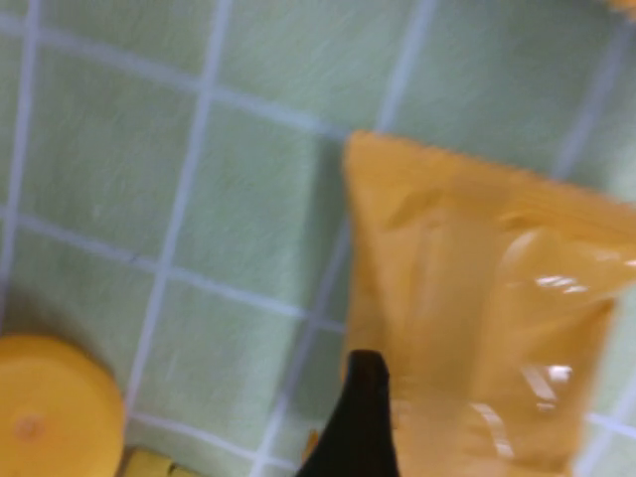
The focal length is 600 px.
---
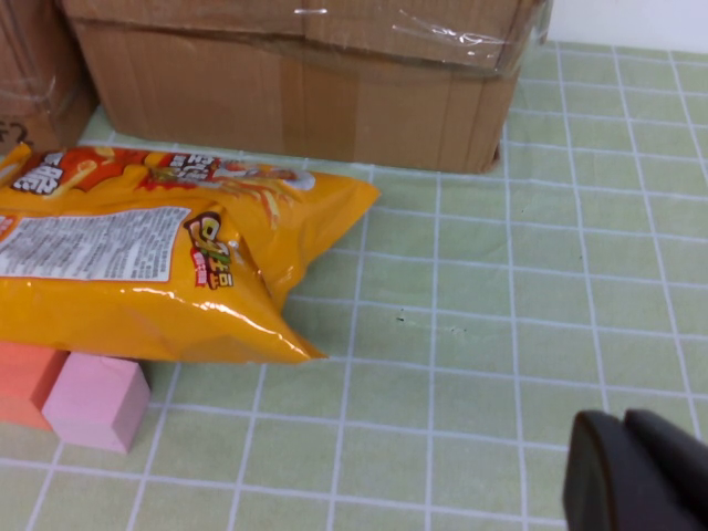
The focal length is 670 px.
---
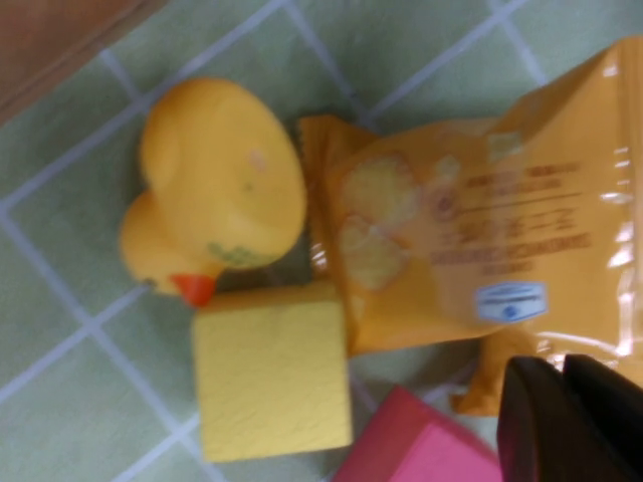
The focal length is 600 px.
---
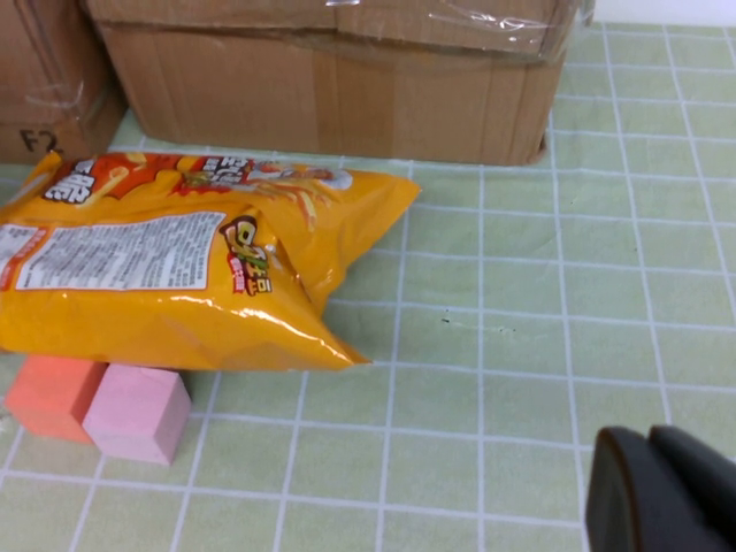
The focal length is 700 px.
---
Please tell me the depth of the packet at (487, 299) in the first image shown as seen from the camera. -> 0.146 metres
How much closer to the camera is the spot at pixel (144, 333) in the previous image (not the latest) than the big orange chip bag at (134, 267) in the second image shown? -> 0.118 metres
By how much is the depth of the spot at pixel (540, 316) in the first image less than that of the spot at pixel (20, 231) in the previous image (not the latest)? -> 0.031 metres
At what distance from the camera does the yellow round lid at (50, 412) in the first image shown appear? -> 0.146 metres
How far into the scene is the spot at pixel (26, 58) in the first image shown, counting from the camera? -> 0.149 metres
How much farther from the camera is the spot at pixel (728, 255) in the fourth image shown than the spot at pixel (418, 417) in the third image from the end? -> 0.060 metres
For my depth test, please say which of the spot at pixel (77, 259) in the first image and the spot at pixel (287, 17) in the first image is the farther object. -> the spot at pixel (77, 259) in the first image
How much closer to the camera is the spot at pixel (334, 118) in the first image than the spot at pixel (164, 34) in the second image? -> 0.257 metres
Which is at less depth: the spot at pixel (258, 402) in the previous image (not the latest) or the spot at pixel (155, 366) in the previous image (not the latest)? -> the spot at pixel (258, 402) in the previous image (not the latest)
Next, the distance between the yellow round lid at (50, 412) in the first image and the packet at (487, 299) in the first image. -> 0.109 metres
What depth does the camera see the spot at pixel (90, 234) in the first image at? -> 0.164 metres
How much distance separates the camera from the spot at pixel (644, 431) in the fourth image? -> 0.355 metres
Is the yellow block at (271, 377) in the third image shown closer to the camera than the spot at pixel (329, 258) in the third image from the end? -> yes
